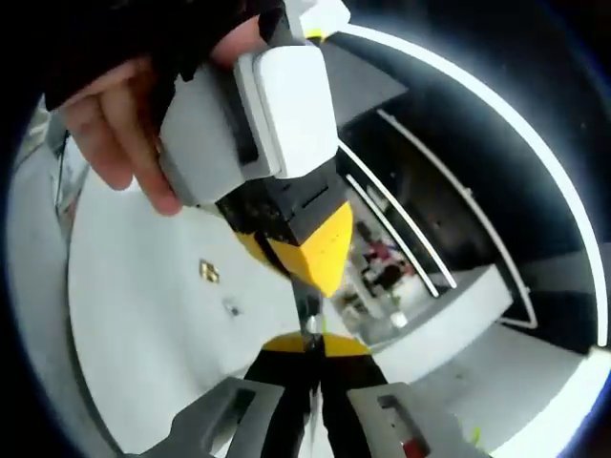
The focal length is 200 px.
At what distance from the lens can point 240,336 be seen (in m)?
0.411

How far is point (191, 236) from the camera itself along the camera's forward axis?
1.563 feet

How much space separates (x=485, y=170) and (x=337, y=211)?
2.979 m

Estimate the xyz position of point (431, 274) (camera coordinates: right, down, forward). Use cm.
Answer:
(269.3, 83.4, 418.0)

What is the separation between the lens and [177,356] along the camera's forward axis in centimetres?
23.7

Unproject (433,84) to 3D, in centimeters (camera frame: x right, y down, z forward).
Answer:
(142.8, -190.2, 162.4)

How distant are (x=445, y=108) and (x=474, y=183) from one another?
1128 mm

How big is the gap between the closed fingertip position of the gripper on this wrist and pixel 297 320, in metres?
0.630

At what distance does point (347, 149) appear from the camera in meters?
4.501

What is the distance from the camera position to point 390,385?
55mm

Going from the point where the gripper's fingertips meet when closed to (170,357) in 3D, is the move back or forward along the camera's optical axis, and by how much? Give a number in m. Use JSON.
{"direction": "forward", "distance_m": 0.096}

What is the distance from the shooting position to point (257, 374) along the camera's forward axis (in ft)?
0.207

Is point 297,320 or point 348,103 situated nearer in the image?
point 348,103

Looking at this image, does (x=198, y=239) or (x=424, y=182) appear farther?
(x=424, y=182)

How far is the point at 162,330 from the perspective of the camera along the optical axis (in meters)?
0.245

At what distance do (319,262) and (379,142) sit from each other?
4.169 metres

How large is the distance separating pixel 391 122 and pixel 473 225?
7.174 ft

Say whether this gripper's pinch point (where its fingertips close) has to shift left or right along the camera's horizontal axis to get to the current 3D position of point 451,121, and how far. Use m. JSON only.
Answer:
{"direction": "right", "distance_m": 1.711}

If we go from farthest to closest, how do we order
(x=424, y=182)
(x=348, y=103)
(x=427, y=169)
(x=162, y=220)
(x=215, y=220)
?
(x=424, y=182), (x=427, y=169), (x=215, y=220), (x=348, y=103), (x=162, y=220)

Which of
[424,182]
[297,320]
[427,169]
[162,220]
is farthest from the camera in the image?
[424,182]

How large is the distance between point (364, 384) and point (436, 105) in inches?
116.19

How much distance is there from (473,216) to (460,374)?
100.69 inches

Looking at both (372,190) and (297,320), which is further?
(372,190)

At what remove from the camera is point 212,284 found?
44.4 centimetres

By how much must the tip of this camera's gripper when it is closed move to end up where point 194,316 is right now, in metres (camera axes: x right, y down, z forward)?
(-0.261, 0.101, 0.205)

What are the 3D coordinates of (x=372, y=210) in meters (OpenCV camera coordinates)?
(1.313, -0.680, 4.663)

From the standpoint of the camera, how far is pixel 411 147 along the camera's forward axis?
290.5cm
